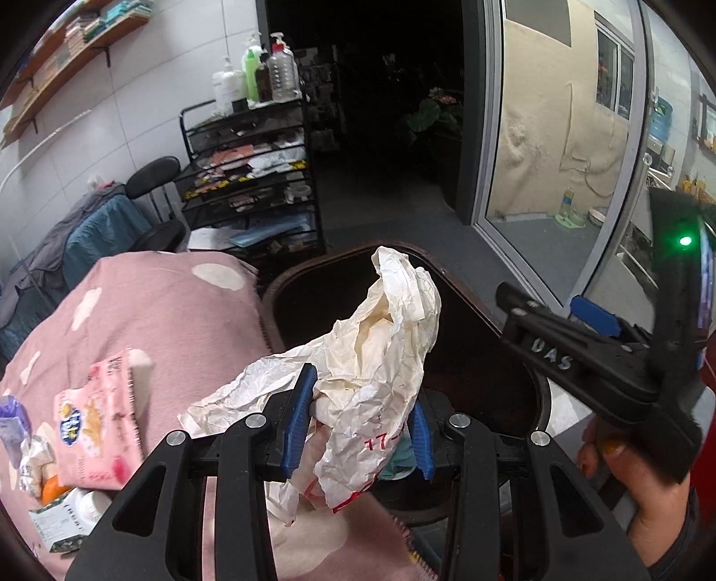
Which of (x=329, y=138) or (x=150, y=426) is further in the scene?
(x=329, y=138)

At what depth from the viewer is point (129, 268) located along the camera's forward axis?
0.256 metres

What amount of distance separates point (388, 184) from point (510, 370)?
2.160 metres

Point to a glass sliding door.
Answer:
(560, 157)

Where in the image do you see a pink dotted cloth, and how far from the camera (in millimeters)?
(179,313), 211 millimeters

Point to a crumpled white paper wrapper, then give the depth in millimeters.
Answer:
(376, 344), 110 millimeters

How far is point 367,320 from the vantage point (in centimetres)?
11.8

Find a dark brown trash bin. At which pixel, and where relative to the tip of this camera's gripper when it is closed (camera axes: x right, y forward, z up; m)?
(475, 309), offset (0.123, 0.145, 0.026)

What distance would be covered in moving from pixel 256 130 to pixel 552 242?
63.59 inches

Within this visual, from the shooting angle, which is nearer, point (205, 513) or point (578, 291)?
point (205, 513)

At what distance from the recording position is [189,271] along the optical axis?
0.909 feet

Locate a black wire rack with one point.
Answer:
(251,179)

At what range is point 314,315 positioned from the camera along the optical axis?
36.3 centimetres

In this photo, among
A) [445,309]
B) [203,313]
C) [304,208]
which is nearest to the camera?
[203,313]

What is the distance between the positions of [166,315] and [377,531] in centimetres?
23.5

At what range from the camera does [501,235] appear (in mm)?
1342

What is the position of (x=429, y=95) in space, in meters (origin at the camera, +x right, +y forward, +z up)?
(0.591, 1.797, 1.737)

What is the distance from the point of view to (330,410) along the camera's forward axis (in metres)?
0.097

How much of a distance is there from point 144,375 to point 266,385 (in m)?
0.131

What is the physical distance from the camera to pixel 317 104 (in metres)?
2.447

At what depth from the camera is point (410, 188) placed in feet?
6.688

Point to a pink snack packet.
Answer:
[101,425]

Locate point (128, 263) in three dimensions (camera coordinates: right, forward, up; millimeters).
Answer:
(-307, 268, 50)
